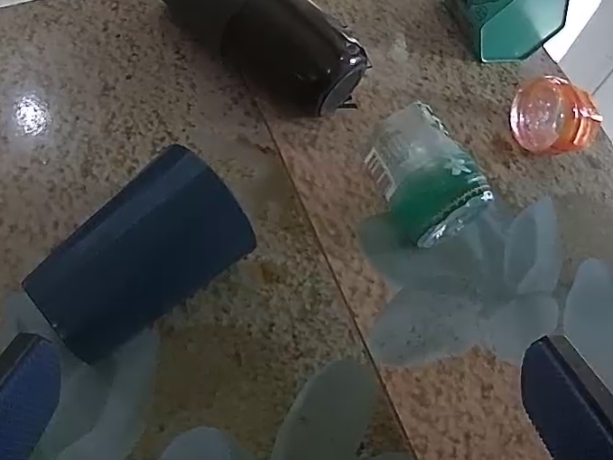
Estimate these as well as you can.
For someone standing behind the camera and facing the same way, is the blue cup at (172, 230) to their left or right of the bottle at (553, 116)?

Left.

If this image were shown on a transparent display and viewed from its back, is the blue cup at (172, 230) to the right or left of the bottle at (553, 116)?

Right.

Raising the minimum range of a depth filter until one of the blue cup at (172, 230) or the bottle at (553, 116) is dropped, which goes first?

The blue cup.

